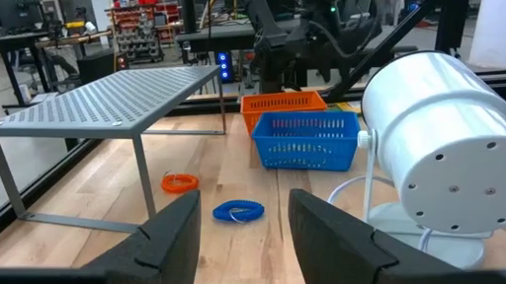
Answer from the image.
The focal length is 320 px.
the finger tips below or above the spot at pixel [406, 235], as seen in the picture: above
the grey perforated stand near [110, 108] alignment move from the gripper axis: left 14 centimetres, down 4 centimetres
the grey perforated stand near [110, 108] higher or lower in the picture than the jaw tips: higher
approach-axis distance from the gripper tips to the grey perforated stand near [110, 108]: 29 centimetres
